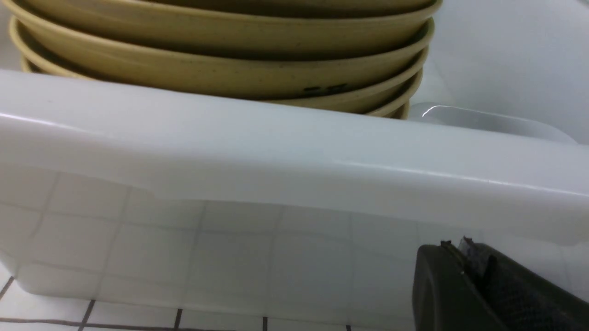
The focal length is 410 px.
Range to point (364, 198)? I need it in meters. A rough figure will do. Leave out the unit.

0.10

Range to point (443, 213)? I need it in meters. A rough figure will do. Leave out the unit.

0.10

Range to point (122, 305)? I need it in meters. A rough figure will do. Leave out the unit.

0.19

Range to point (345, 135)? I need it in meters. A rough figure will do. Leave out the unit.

0.10

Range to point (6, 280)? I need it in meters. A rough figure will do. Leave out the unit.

0.19

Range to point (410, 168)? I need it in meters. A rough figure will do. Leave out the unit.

0.09

